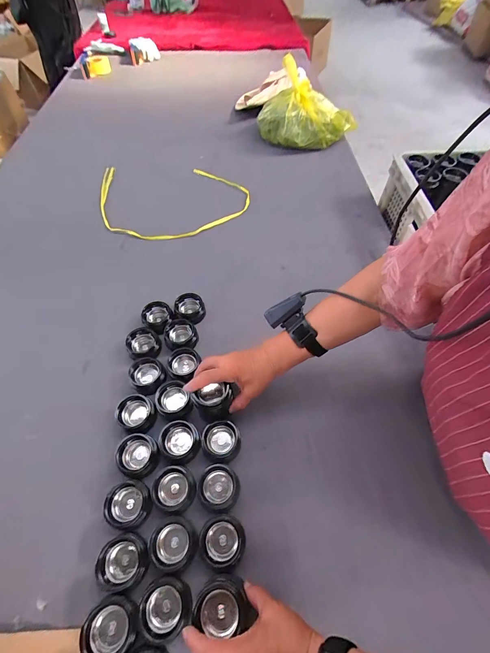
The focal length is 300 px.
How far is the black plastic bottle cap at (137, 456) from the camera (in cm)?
50.3
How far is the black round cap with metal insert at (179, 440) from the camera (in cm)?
50.9
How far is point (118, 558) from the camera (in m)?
0.399
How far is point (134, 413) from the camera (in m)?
0.521
